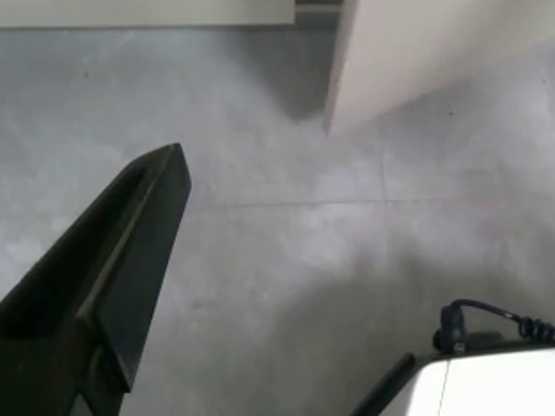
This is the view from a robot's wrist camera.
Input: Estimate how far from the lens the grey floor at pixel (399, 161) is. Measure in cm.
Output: 81.3 cm
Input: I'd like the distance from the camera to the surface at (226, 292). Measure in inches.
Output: 31.3 in
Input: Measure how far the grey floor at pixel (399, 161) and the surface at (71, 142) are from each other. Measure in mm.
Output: 448 mm
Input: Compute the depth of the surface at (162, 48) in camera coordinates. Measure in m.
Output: 0.838 m
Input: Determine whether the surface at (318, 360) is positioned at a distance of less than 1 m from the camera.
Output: Yep
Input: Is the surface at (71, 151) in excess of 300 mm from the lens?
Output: Yep
